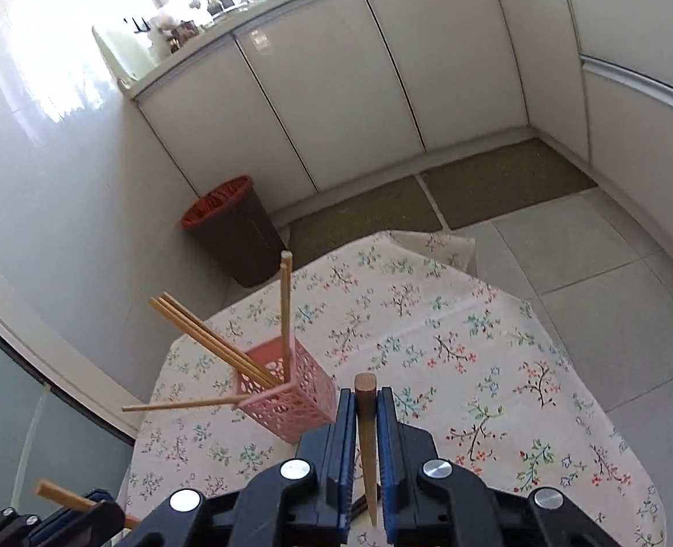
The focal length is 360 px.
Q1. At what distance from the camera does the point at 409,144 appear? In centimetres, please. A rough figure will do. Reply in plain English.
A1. It's about 114 centimeters away.

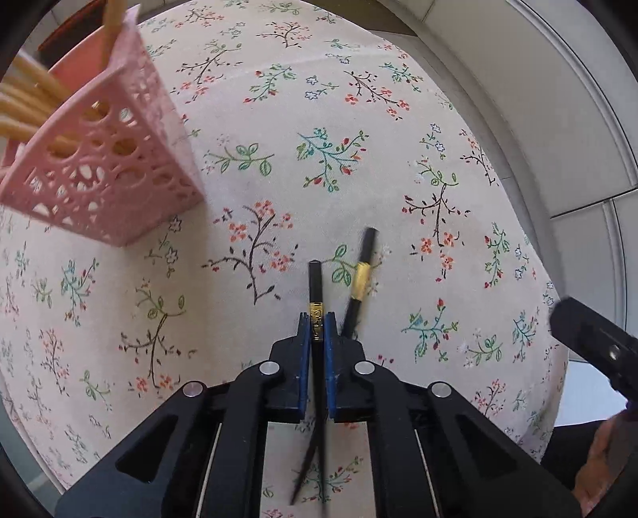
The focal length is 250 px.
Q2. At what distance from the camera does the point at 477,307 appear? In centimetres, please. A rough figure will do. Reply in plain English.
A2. It's about 15 centimeters away.

